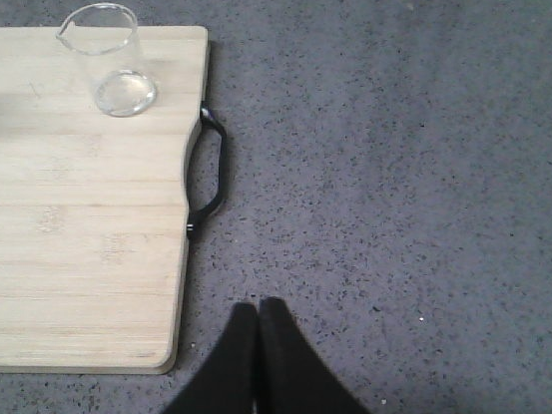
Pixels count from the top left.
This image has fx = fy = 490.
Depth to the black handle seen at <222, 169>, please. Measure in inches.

12.9

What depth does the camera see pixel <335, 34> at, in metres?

0.418

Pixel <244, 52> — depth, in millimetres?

408

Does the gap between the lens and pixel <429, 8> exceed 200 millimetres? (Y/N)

Y

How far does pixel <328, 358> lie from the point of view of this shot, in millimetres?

269

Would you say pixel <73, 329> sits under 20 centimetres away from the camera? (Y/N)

N

